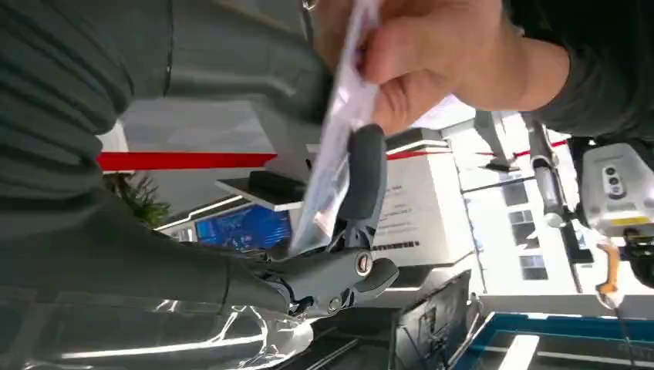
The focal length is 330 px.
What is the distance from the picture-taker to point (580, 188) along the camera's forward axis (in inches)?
53.65

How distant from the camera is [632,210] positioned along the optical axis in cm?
124.7

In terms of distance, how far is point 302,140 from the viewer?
1079mm

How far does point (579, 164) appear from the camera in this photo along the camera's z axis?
1369 mm

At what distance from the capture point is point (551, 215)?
4.878ft

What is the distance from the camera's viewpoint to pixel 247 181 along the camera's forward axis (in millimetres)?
1102

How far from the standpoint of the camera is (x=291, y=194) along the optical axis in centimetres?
97.0

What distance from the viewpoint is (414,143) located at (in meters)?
4.49

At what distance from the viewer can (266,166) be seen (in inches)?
44.30
